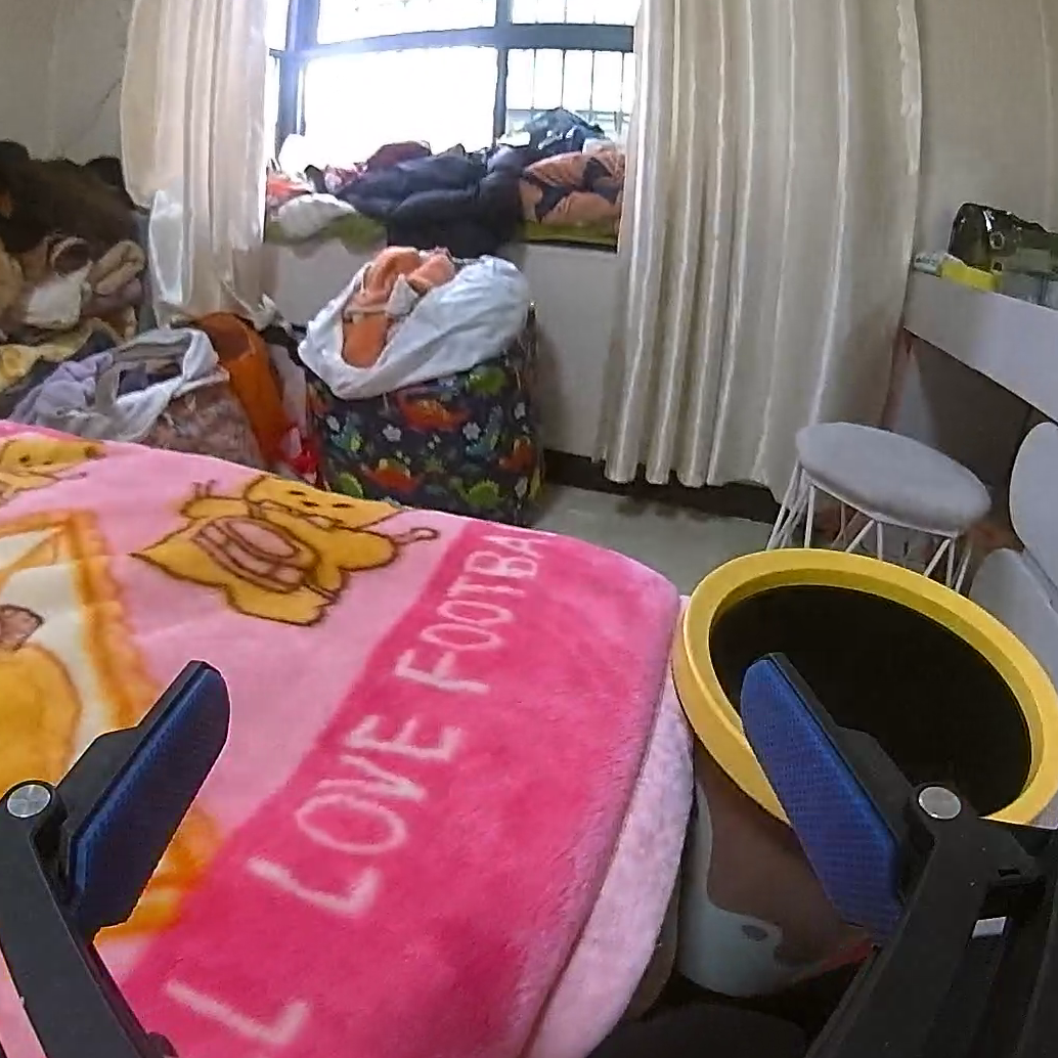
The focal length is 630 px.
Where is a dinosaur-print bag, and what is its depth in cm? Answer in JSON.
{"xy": [452, 441], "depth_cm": 128.3}
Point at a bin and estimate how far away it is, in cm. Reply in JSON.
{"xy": [900, 658], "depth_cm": 39.3}
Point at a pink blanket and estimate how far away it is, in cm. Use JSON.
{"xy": [355, 935], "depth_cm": 19.1}
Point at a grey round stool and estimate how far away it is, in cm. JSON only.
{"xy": [884, 478], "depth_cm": 79.1}
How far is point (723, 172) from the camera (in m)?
1.152
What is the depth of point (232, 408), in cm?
151.1
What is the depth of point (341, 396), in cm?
122.6
